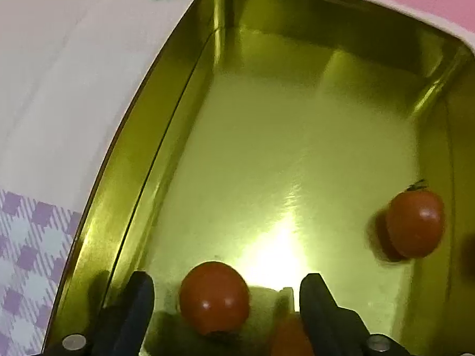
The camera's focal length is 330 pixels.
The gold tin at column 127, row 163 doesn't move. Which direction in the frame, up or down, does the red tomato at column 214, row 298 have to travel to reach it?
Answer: Up.
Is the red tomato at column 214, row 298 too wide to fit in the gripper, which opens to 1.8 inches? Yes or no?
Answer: No.
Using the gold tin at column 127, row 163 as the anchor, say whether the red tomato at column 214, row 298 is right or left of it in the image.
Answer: Right.
